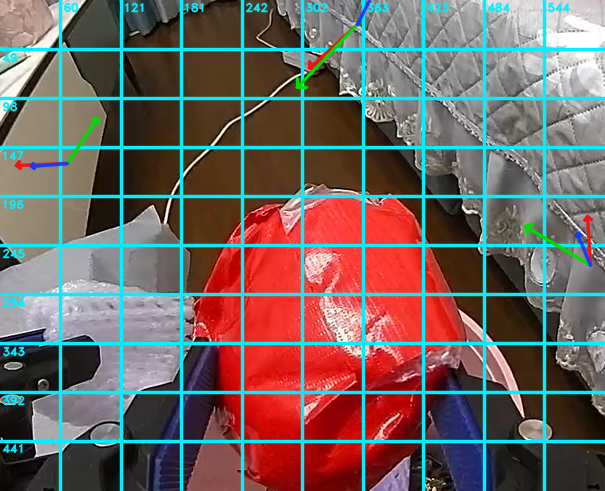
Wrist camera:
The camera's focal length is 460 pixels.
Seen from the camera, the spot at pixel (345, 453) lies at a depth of 0.09 m.
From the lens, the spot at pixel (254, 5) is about 1.80 m away.
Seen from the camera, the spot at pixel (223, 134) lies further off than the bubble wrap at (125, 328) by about 0.90 m.
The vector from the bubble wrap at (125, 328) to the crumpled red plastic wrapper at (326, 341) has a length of 0.12 m.
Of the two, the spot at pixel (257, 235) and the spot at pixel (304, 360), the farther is the spot at pixel (257, 235).
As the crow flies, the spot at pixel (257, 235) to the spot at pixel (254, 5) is 1.98 m.
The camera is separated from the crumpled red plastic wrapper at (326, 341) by 0.09 m.
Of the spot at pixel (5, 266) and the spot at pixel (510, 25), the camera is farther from the spot at pixel (5, 266).
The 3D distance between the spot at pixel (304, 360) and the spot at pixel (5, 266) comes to 0.46 m.
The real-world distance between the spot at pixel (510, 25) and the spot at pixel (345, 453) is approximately 0.36 m.
